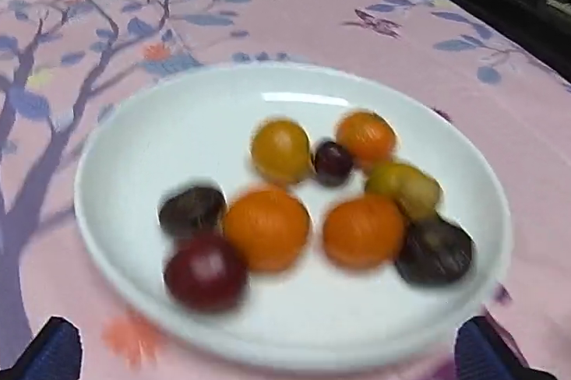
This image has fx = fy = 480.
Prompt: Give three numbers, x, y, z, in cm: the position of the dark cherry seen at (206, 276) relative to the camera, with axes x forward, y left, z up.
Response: 20.5, 2.6, -3.6

